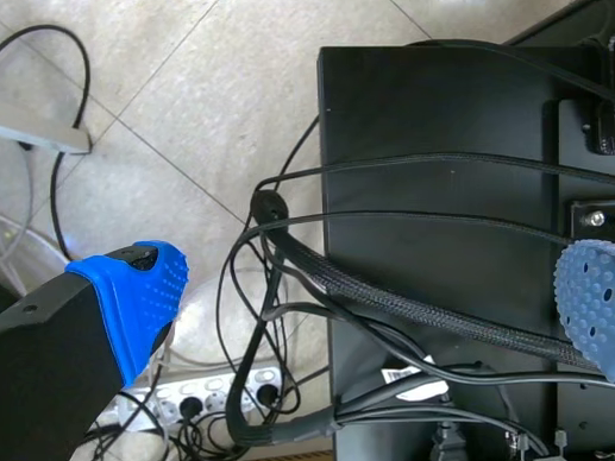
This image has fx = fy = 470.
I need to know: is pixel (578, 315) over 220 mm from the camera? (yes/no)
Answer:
no
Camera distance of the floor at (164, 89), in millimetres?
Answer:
~783 mm
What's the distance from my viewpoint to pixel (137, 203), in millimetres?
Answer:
~794 mm
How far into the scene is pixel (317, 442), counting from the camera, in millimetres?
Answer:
~839 mm
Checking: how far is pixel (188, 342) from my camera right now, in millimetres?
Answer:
~808 mm
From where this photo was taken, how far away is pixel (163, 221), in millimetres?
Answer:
~798 mm
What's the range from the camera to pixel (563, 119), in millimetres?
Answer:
~302 mm
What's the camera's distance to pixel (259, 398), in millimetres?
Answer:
~794 mm
